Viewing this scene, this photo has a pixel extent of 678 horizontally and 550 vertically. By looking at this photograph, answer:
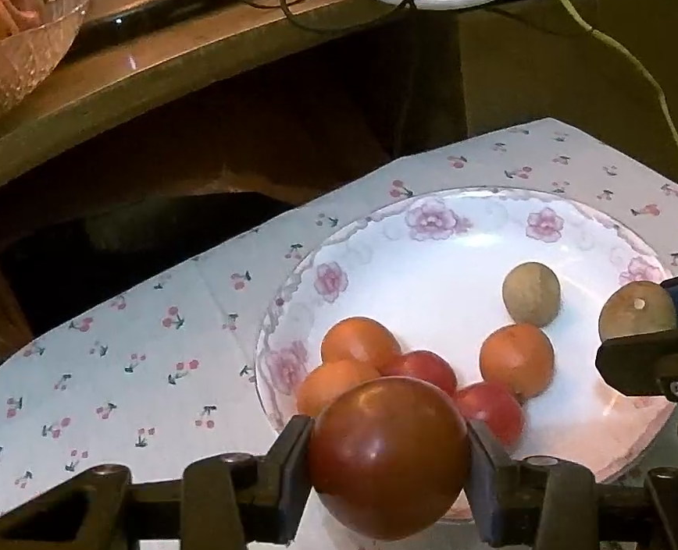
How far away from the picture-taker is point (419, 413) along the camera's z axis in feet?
0.408

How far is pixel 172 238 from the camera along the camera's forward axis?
1.369 ft

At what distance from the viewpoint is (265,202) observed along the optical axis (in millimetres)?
406

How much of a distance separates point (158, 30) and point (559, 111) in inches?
11.69

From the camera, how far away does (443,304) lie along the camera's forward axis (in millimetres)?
271

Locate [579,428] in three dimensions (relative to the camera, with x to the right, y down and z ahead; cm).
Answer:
(9.2, 5.9, 20.5)

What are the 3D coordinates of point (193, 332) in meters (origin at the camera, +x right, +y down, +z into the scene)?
(-0.079, 0.031, 0.307)

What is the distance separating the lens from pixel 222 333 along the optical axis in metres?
0.300

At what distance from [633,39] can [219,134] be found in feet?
1.065

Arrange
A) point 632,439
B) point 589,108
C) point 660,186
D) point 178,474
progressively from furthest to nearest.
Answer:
point 589,108 → point 660,186 → point 178,474 → point 632,439

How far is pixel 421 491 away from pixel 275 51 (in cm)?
25.7

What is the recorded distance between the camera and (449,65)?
374 millimetres

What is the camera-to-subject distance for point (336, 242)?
0.933 ft

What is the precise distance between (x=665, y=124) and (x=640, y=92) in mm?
47

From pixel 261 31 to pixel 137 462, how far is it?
0.749ft

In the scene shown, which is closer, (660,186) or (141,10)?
(660,186)

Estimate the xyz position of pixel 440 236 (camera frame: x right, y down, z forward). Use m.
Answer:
(0.052, -0.020, 0.292)

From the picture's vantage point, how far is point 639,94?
1.369ft

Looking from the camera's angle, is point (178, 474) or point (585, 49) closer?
point (178, 474)

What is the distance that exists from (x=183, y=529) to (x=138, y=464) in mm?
191

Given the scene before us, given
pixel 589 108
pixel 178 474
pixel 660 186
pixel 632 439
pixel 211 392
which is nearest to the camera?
pixel 632 439

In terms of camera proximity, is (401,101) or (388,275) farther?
(401,101)

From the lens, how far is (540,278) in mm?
239
